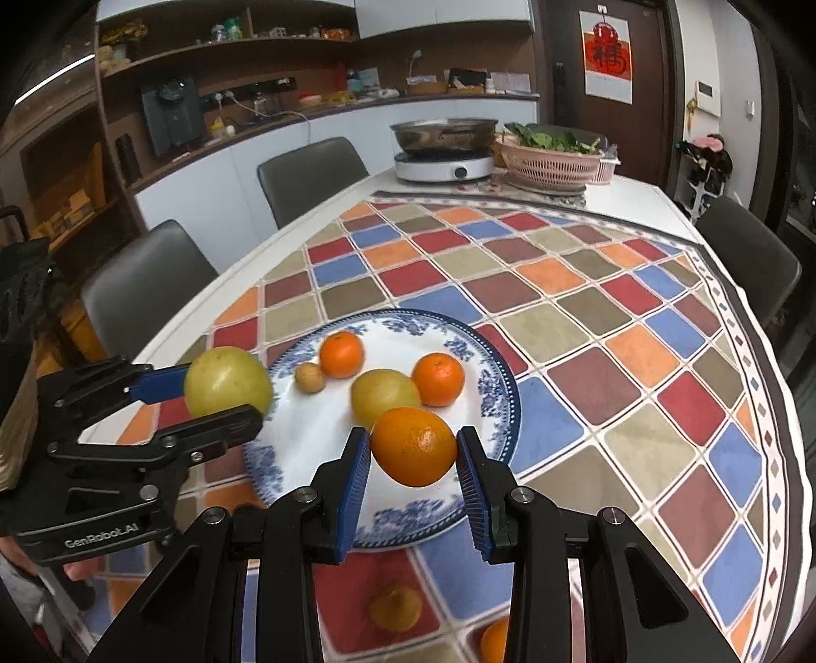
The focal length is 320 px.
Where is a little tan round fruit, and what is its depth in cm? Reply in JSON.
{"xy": [310, 378], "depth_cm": 24.8}
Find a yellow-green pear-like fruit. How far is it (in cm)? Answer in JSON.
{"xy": [384, 396], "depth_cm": 19.8}
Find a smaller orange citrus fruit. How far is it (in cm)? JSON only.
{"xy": [414, 447], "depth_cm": 10.8}
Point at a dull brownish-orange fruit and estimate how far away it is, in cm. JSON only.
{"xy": [396, 608], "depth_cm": 12.3}
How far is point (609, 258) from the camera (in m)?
0.369
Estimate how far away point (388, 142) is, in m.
1.582
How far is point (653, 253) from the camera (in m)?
0.379
